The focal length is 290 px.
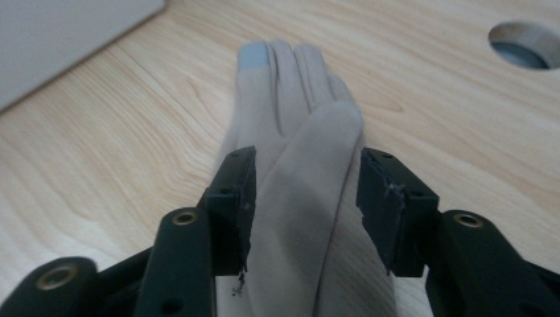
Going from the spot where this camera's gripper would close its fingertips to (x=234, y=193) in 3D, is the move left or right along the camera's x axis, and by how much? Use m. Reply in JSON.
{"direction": "left", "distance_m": 0.020}

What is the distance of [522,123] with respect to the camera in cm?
16.3

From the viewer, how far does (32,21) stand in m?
0.166

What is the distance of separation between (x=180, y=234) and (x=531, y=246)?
153 millimetres

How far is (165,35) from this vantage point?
0.213 metres

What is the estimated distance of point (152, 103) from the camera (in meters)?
0.180

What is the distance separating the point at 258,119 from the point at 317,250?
74 millimetres

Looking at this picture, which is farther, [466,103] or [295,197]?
[466,103]

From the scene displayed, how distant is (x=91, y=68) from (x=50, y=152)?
0.224 ft

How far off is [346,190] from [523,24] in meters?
0.200

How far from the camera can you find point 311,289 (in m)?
0.096

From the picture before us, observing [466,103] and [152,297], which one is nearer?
[152,297]

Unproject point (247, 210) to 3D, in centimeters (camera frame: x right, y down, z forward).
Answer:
(-0.9, 1.6, 8.6)

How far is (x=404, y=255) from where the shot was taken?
3.01 inches

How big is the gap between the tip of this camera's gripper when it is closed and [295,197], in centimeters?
1.1

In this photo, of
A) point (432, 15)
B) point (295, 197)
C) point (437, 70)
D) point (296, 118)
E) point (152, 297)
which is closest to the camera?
point (152, 297)

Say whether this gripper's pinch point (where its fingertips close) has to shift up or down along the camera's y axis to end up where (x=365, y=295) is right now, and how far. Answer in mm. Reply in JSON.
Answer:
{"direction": "down", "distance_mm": 42}

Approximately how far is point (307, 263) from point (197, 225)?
0.049 metres

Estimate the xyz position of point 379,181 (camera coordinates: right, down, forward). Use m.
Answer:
(0.030, 0.007, 0.085)

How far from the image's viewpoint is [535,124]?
16.2 centimetres

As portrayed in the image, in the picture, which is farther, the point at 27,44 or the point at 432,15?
the point at 432,15

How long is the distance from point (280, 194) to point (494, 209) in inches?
4.20

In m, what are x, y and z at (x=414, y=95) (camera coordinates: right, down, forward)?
(0.083, -0.038, 0.176)

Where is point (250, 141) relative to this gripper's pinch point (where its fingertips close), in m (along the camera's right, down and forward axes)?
(-0.023, -0.014, 0.030)

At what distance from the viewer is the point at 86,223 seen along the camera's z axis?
0.142 metres

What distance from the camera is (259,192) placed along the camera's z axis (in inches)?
4.71

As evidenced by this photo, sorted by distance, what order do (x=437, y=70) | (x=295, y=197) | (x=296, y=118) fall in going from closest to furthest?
(x=295, y=197)
(x=296, y=118)
(x=437, y=70)
